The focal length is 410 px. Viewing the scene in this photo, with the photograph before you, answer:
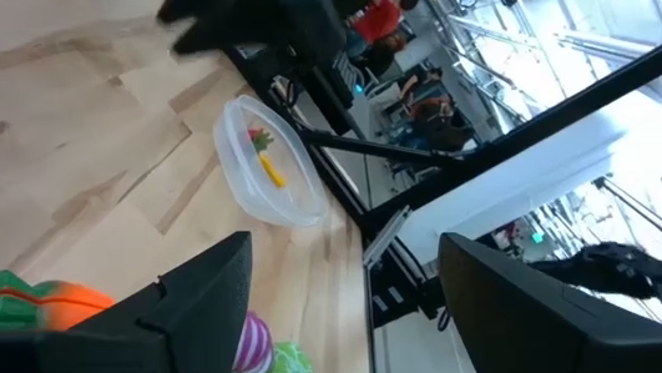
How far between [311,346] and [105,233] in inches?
10.05

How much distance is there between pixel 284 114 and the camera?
727 mm

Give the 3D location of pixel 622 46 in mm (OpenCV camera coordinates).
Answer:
(2671, -1283, 3785)

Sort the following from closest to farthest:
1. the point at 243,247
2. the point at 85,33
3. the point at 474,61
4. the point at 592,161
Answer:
the point at 243,247
the point at 85,33
the point at 592,161
the point at 474,61

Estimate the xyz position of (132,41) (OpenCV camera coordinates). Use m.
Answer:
(-0.221, -0.161, 0.434)

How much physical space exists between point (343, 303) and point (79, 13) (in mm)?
464

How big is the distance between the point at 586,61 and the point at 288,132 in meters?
4.716

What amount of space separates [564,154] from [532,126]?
323.8 centimetres

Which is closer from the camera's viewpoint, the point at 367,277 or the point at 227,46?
the point at 227,46

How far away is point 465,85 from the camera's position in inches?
179.13

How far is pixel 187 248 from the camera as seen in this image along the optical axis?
0.347 meters

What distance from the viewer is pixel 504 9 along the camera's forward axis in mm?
4546

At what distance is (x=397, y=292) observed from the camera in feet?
2.859

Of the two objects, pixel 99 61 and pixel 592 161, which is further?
pixel 592 161

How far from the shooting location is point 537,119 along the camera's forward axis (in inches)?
27.91

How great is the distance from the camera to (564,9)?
169.70 inches

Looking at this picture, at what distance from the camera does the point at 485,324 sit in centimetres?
8.5

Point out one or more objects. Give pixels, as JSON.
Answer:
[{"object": "clear round tupperware", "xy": [269, 164]}]
